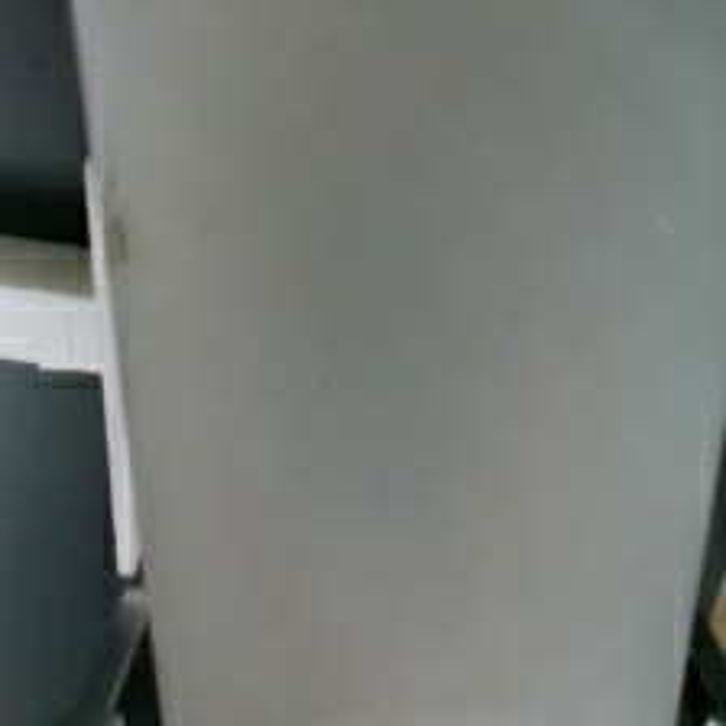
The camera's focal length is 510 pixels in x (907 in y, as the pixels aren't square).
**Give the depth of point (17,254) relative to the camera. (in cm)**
23 cm

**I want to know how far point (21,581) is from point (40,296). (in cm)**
12 cm

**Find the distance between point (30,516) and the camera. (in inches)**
11 in

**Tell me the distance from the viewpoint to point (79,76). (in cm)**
22 cm

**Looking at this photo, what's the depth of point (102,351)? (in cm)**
23 cm

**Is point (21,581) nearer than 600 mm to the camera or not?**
yes

